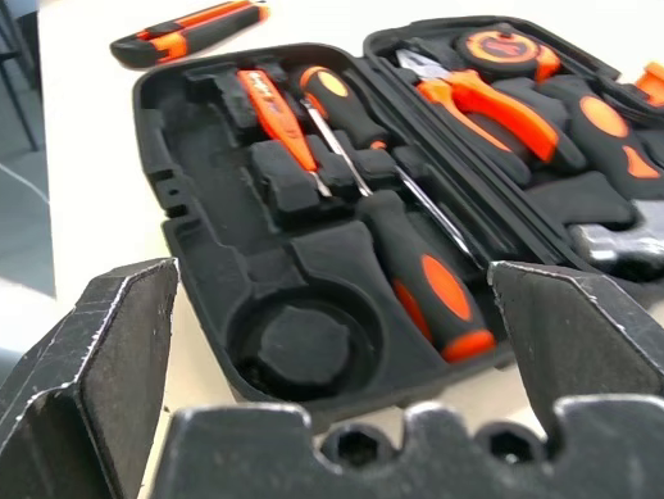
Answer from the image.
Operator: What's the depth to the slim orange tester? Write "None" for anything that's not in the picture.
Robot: approx. 283 mm
